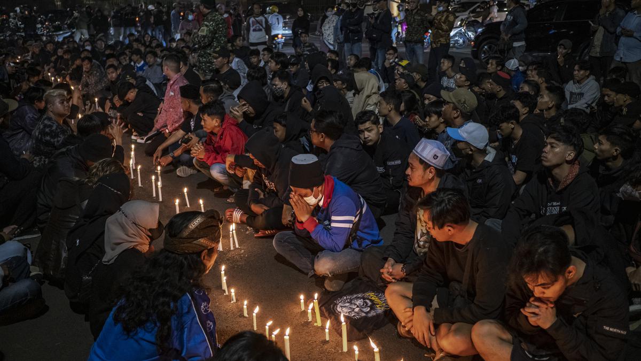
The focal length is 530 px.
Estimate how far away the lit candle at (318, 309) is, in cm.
462.9
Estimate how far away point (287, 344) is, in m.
3.975
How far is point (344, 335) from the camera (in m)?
4.211
